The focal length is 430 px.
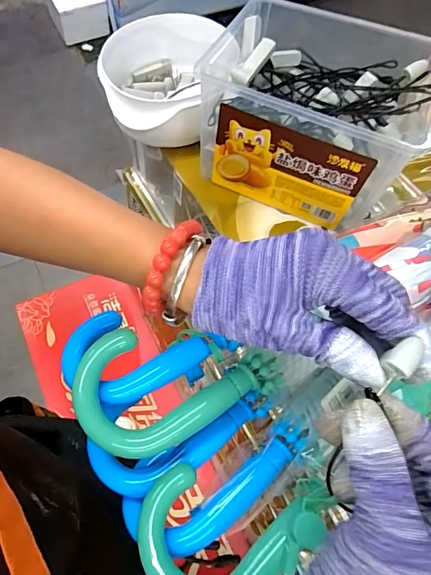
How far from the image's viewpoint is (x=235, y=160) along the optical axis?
41.2cm

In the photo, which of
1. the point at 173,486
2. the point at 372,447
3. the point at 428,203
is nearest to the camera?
the point at 372,447

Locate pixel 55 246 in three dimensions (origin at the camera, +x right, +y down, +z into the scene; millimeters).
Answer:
(-102, -25, 260)

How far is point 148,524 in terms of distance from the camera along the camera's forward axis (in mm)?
271

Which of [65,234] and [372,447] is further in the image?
[65,234]

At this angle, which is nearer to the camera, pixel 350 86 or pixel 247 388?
pixel 247 388

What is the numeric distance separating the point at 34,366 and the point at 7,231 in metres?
1.21

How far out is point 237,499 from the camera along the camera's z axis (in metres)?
0.29

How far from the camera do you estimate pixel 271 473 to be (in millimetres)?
296

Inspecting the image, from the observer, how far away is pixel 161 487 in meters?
0.28

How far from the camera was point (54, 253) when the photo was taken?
0.27m

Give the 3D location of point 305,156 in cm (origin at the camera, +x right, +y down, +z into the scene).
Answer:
(7.3, -11.1, 37.4)

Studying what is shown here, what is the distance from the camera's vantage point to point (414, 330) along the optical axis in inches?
8.62

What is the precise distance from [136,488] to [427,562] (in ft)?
0.60

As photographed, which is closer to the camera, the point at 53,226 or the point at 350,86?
the point at 53,226

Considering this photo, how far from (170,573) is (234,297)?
0.566 feet

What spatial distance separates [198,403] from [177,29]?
1.426 feet

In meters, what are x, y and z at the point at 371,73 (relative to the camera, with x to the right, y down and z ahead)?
(0.140, -0.197, 0.414)

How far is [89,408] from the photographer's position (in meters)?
0.28

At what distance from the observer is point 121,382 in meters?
0.30

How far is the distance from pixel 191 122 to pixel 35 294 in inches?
46.84

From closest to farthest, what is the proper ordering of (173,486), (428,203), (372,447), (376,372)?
1. (372,447)
2. (376,372)
3. (173,486)
4. (428,203)

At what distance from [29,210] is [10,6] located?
2608 millimetres
